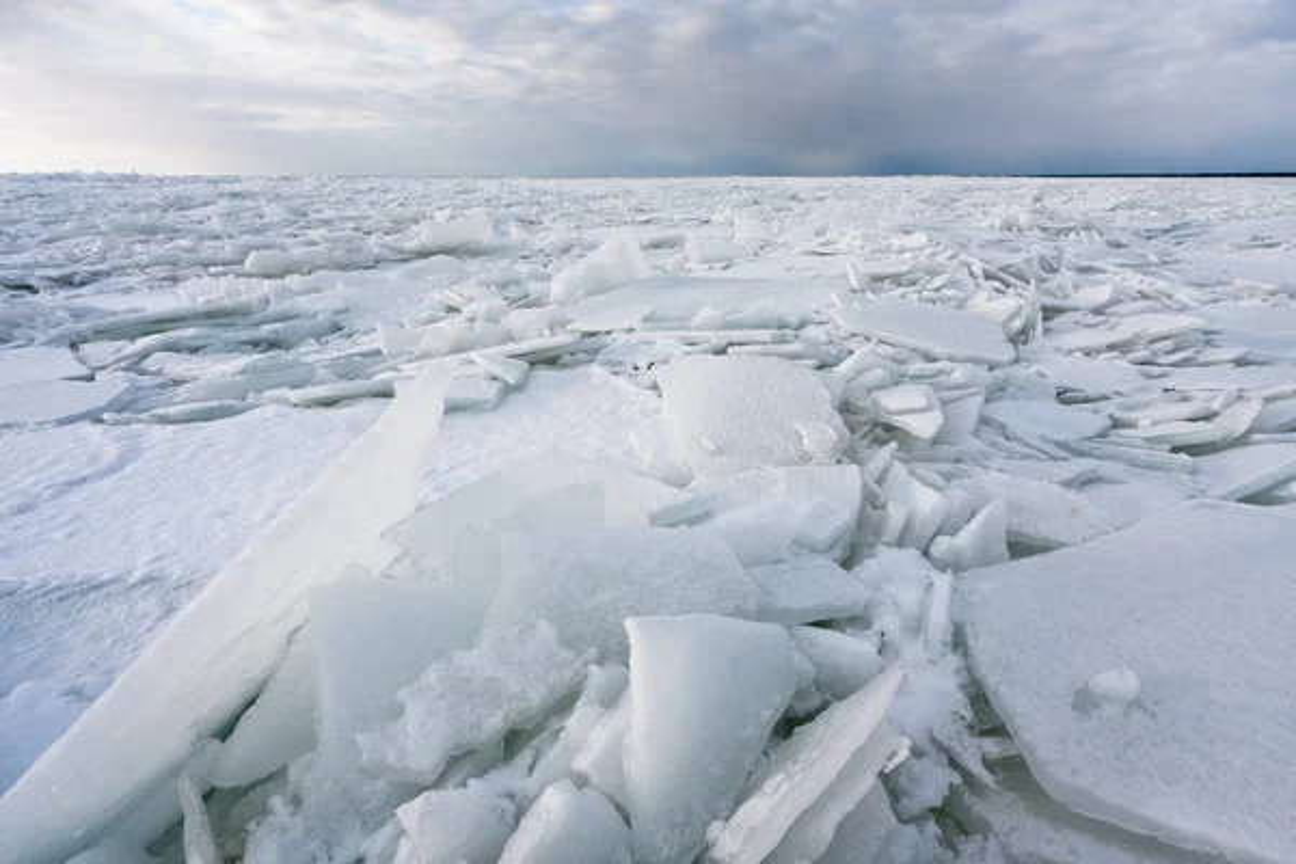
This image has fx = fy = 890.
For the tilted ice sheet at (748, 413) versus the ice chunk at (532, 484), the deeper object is the tilted ice sheet.
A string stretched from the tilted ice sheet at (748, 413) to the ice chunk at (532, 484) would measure 48.9 inches.
